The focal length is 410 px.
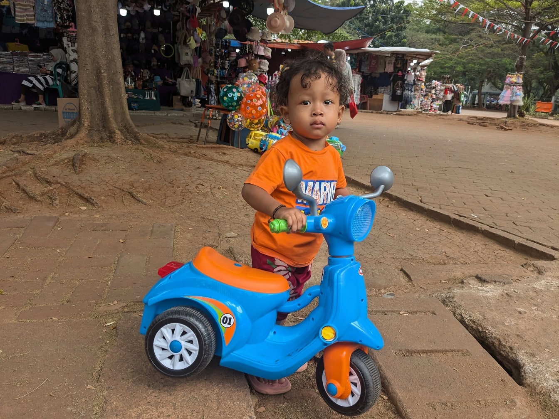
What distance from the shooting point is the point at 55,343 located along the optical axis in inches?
76.4

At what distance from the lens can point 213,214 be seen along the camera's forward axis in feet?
13.2

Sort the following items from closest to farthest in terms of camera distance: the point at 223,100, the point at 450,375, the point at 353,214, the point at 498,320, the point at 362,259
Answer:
the point at 353,214 → the point at 450,375 → the point at 498,320 → the point at 362,259 → the point at 223,100

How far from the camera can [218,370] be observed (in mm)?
1827

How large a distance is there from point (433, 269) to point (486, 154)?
263 inches

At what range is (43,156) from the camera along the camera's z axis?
4516 mm

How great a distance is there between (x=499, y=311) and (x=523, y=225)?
211cm

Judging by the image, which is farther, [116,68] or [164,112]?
[164,112]

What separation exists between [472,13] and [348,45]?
5717 millimetres

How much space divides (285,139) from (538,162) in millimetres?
7942

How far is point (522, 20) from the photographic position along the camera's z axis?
51.4 feet

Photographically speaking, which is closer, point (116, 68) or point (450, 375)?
point (450, 375)

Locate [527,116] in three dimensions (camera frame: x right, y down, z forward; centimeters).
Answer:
(1370, -514, 2286)

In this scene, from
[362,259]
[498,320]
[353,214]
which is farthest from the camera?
[362,259]

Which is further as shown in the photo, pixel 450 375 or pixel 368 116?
pixel 368 116

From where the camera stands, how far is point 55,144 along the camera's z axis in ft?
15.6

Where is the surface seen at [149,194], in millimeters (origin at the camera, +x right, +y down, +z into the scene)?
(-1324, -150, 4211)

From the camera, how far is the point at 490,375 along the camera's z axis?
1901 mm

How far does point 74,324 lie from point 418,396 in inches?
66.4

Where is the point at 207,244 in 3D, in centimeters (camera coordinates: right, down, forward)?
(-58, 28, 334)

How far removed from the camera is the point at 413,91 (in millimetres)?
23125

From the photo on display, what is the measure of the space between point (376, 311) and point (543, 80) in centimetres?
3458

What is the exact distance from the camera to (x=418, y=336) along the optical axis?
219 cm
